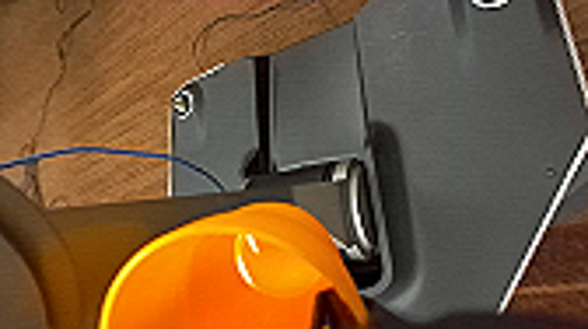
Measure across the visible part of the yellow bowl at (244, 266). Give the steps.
Real size ≈ 8.0 cm
Endpoints: (124, 266), (344, 266)
Apparent size = 344 - 124 = 220 px
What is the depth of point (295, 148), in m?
0.542
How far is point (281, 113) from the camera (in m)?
0.570
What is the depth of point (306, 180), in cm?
38.9
